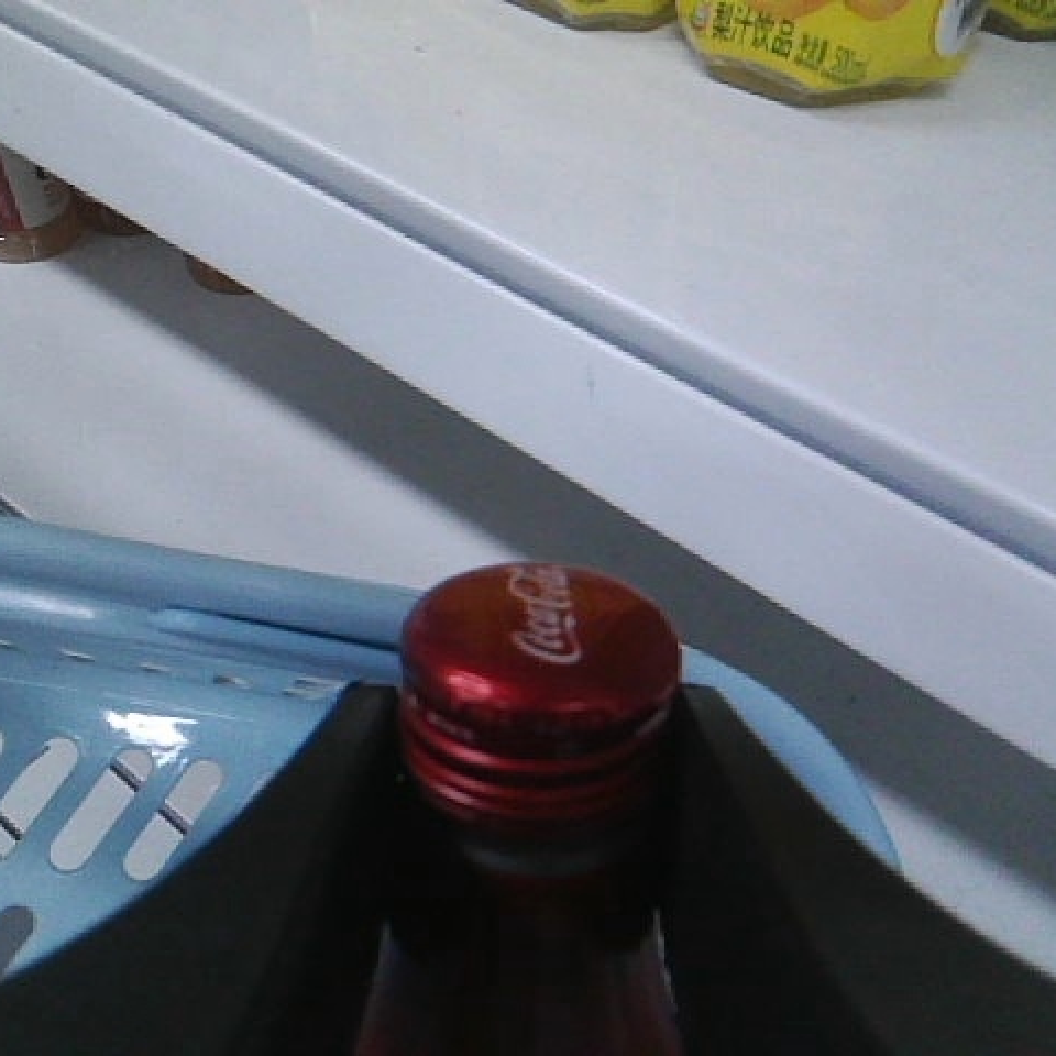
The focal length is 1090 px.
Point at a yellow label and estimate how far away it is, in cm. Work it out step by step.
Location: (815, 45)
Endpoints: (696, 47), (966, 47)
Apparent size = 966 - 696 = 270 px
True size ≈ 6.4 cm
Distance from the camera = focal length * true size / apparent size = 1090 * 6.4 / 270 = 25.8 cm
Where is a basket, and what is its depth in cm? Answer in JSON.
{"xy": [62, 705], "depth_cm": 27.5}
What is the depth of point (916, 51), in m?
0.247
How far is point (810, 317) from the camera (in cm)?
21.2
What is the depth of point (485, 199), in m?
0.231
